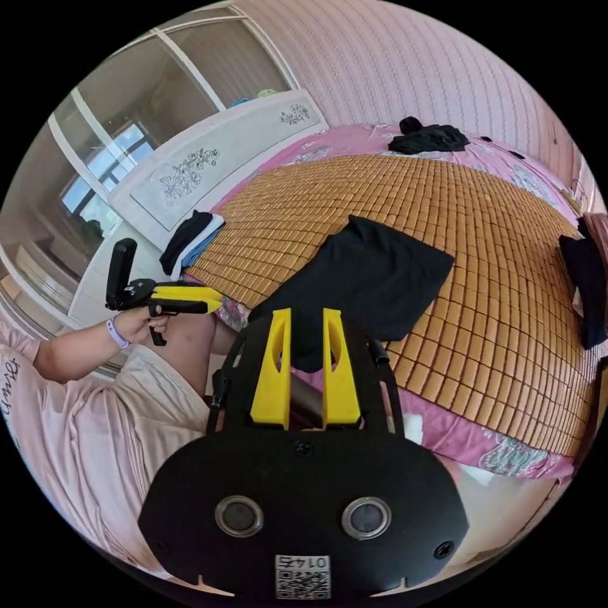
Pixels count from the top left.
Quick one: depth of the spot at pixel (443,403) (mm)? 168 millimeters or so.
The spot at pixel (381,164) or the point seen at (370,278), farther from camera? It's the spot at pixel (381,164).
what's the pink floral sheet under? the brown tiled mat
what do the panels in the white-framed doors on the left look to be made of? glass
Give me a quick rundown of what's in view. A bed with a brown tiled mat over a pink floral sheet has a black garment laid out near its front edge, with more clothes in piles around the sides. A person in a light shirt and shorts is at the left, holding a black and yellow gripper. Another gripper with yellow jaws is in the foreground, and there are glass-paneled sliding doors and a pink striped wall behind.
